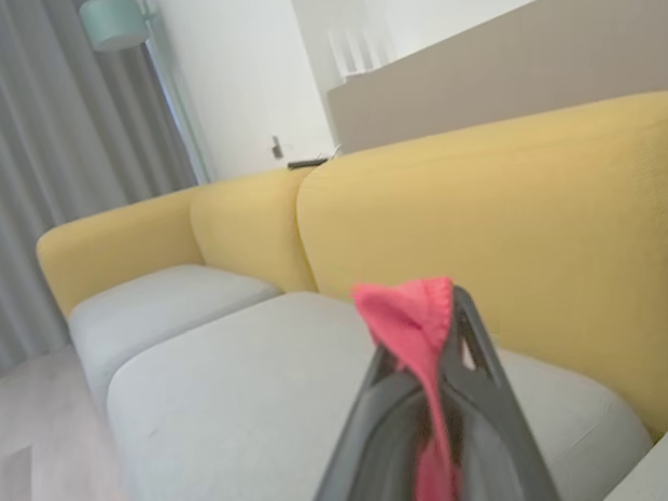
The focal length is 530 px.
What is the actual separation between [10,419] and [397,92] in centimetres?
197.5

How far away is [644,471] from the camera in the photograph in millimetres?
450

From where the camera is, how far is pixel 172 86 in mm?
3206

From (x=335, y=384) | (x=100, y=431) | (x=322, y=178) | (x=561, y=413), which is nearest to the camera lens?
(x=561, y=413)

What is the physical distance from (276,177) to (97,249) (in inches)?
46.73

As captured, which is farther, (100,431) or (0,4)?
(0,4)

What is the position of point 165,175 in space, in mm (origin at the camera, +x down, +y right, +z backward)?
(-453, -995, -3423)

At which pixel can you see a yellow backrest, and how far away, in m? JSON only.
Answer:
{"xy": [539, 226], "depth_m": 0.738}

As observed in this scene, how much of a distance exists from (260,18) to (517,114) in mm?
1203

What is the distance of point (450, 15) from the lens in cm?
149.6

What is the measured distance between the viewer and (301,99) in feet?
6.257

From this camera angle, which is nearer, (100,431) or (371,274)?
(371,274)

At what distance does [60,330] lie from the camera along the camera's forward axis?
10.439ft

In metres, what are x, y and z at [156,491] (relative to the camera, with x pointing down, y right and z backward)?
(0.328, -0.236, -0.753)

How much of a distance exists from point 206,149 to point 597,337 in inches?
106.50

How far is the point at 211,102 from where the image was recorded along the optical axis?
9.006 feet

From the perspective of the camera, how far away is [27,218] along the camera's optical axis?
3.119 m

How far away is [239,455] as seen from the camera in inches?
28.80
